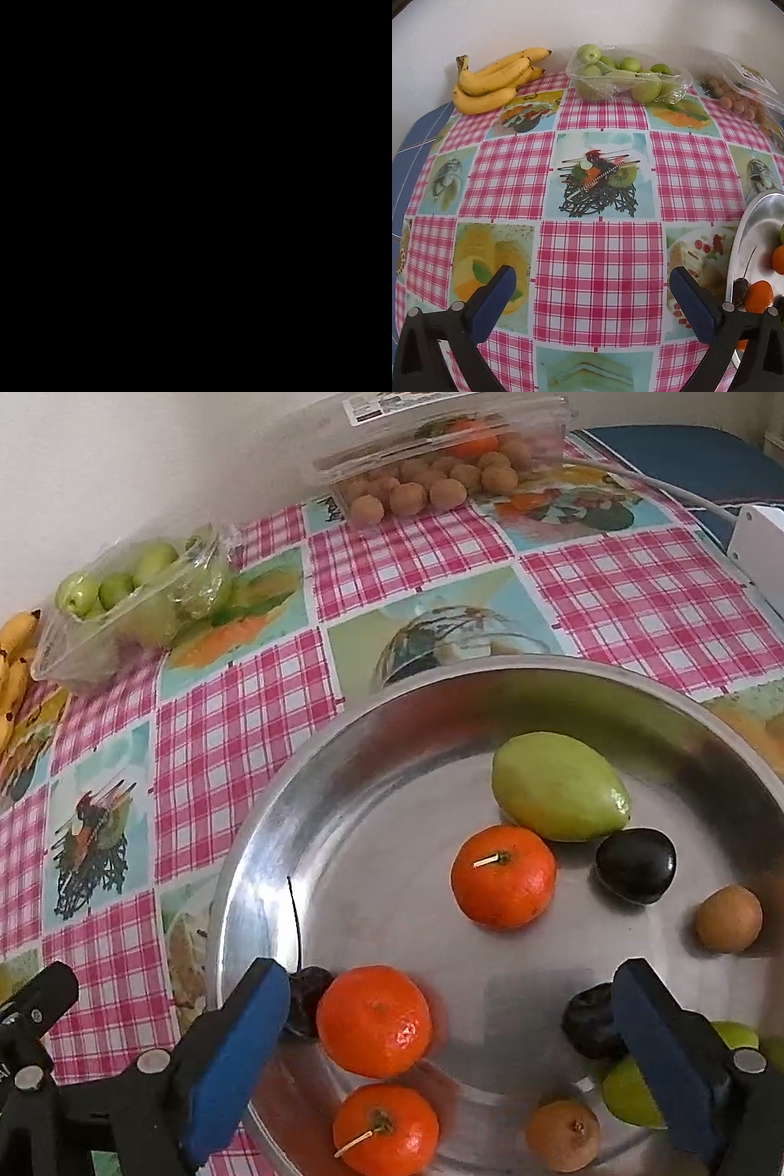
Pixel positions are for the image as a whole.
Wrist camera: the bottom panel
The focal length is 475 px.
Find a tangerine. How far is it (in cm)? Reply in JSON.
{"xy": [375, 1031], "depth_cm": 14.3}
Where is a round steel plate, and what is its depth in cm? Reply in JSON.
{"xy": [681, 758], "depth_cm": 17.0}
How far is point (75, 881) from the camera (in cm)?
23.1
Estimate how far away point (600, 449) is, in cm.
29.0
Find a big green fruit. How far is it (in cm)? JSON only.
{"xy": [559, 786], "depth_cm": 16.0}
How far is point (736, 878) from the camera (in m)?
0.161
